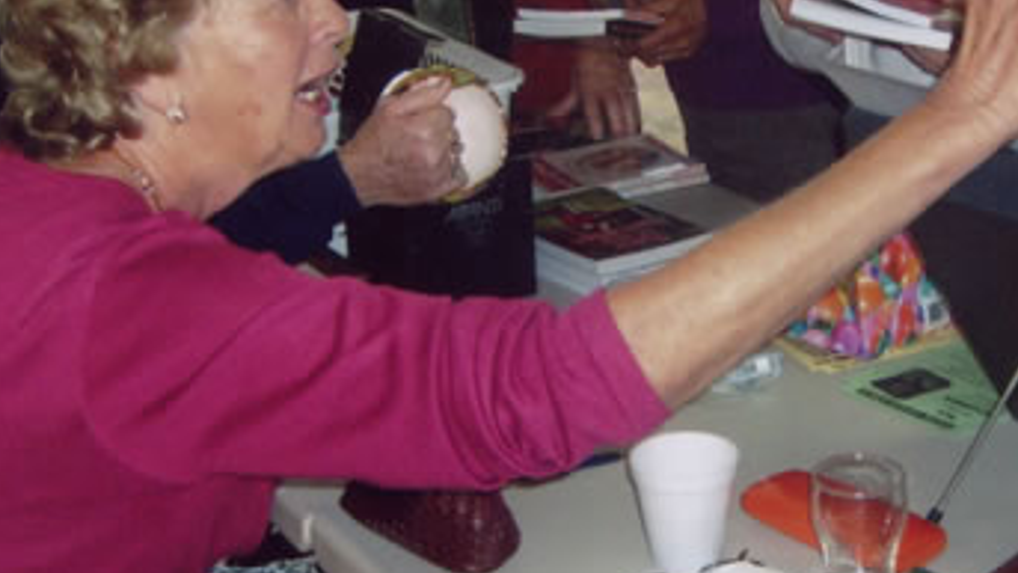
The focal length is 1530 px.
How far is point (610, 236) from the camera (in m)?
2.250
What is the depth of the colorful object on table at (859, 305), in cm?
197.9
